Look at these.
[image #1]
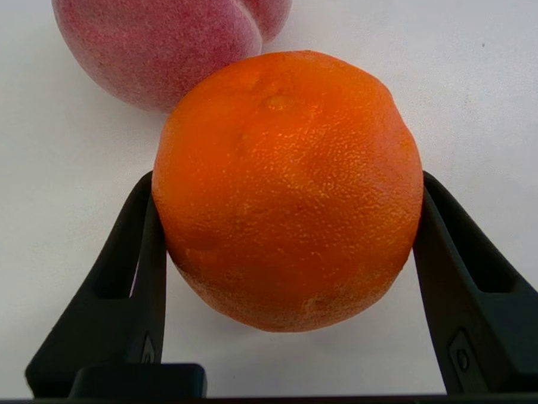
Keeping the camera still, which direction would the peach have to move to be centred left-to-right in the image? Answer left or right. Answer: right
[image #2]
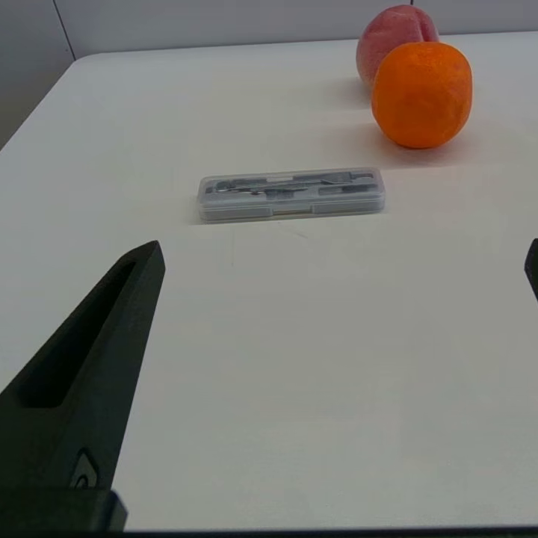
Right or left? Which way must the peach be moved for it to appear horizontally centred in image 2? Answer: left
